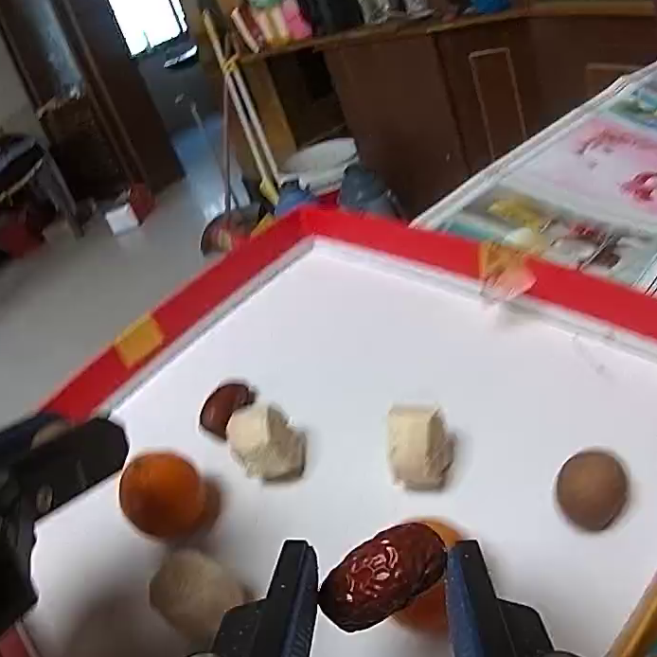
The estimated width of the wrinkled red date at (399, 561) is 1.5 cm.
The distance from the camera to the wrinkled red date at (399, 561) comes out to 11.4 cm.
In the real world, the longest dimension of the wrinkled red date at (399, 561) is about 2.9 cm.
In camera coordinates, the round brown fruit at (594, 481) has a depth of 16.9 cm.
